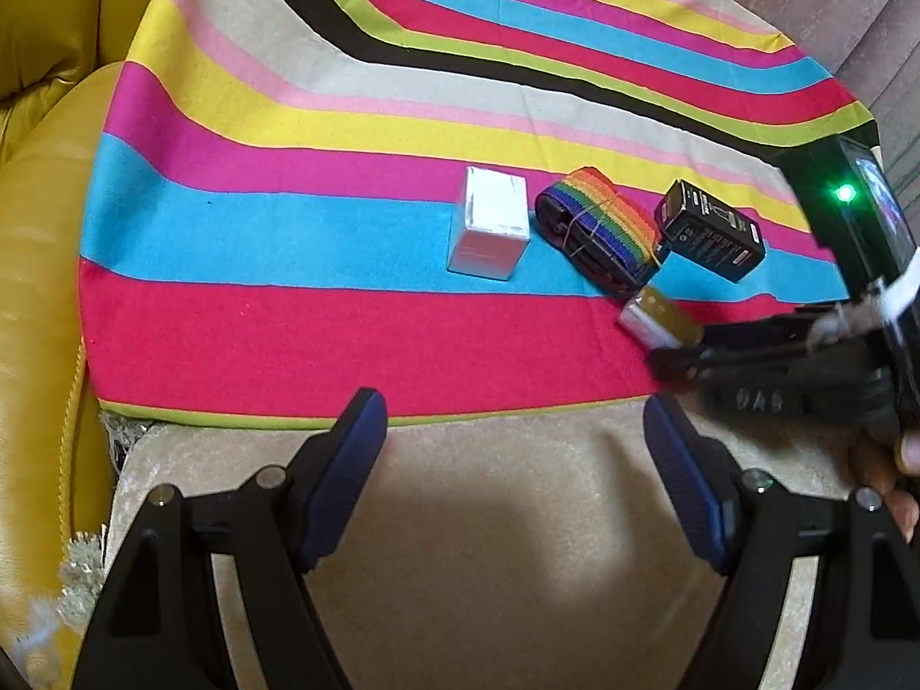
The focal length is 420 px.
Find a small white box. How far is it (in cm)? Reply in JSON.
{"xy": [488, 239], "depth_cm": 20.1}
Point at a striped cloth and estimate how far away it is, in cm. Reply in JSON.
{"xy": [337, 45], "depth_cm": 29.3}
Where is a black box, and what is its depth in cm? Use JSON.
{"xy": [701, 227], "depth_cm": 27.4}
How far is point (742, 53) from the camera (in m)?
0.578
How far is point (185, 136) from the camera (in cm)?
18.5
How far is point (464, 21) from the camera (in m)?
0.416
